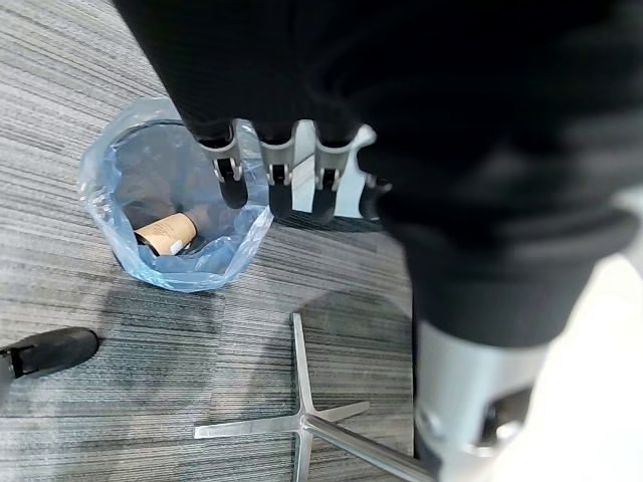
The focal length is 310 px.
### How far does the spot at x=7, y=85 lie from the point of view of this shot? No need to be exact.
0.52 metres.

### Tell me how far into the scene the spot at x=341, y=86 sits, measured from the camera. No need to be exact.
0.07 metres.

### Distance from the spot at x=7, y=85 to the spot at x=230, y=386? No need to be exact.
0.67 metres.

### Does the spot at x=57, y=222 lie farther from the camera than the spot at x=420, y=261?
Yes.

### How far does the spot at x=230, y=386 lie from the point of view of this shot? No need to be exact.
0.66 metres.

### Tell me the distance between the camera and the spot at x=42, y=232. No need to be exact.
0.52 metres.

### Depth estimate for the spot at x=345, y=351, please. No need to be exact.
0.84 metres.

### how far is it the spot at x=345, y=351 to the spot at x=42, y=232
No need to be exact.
0.67 metres.

